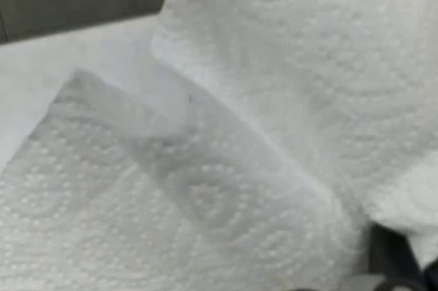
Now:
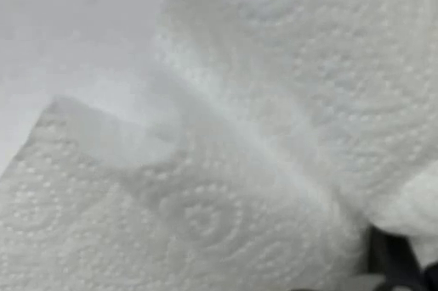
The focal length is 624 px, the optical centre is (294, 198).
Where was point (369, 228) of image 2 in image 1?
moved
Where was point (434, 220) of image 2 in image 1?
moved
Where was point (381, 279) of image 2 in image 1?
on the gripper
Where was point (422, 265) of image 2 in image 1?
on the gripper
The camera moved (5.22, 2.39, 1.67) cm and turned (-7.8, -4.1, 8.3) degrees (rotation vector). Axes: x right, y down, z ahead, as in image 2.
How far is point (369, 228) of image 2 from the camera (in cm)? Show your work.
Match in image 1: it moved, so can't triangulate
Estimated depth: about 15.8 cm
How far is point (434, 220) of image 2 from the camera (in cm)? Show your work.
Match in image 1: it moved, so can't triangulate
Estimated depth: about 14.6 cm
